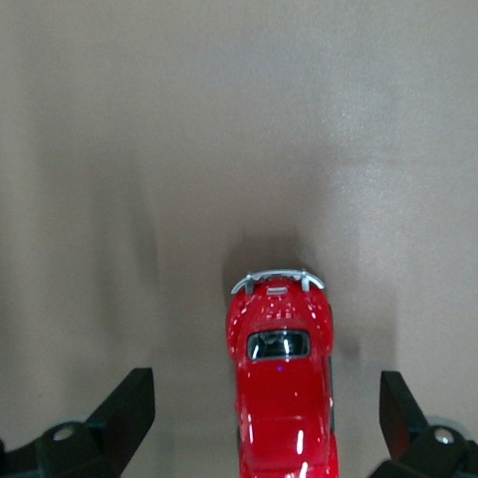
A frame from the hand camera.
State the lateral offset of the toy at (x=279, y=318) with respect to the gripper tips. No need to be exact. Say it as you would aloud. Right by five millimetres
